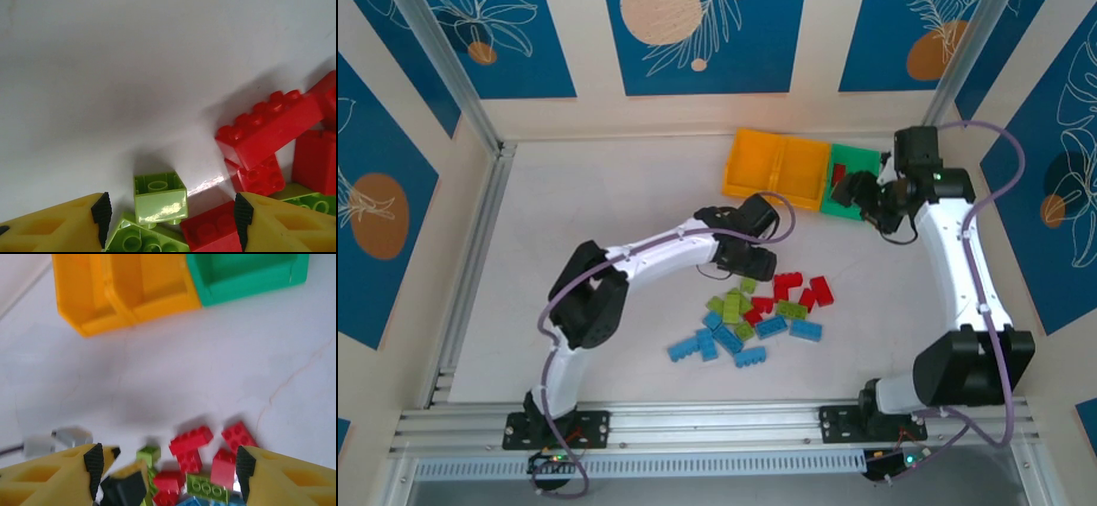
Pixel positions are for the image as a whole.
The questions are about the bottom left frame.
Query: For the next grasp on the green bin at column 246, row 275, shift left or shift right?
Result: Right.
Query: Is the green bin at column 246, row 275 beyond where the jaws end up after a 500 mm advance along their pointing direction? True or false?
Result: false
